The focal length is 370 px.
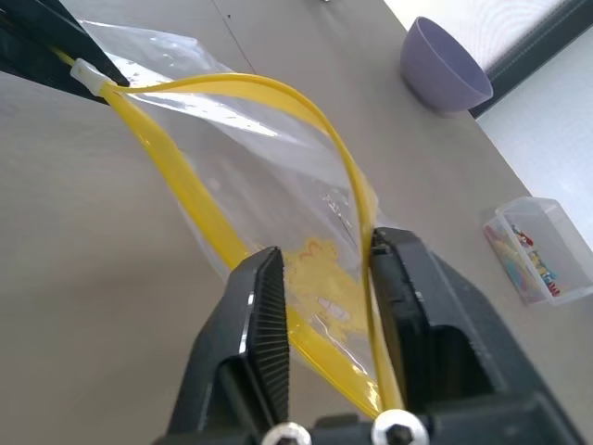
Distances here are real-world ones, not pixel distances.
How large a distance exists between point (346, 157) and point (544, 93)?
0.73 m

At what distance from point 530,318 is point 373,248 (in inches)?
13.50

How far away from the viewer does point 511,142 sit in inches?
27.85

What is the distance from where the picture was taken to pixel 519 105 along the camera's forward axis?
684 millimetres

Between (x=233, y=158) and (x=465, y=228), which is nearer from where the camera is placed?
(x=233, y=158)

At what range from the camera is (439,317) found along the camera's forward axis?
0.06m

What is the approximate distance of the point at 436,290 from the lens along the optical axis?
65mm

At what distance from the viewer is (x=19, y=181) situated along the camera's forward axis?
14.0 centimetres

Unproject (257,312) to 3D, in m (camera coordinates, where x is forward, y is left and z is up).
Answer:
(0.071, 0.007, -0.018)

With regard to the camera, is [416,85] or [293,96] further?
[416,85]

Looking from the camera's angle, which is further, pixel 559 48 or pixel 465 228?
pixel 559 48

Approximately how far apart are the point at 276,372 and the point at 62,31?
0.397ft

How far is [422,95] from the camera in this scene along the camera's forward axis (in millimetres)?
470

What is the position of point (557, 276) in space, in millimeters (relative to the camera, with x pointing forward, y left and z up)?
(408, -297, -61)

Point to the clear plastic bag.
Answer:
[279, 184]

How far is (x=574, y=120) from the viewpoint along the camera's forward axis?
2.087 feet

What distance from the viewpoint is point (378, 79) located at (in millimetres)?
421

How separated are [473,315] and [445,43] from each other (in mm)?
577
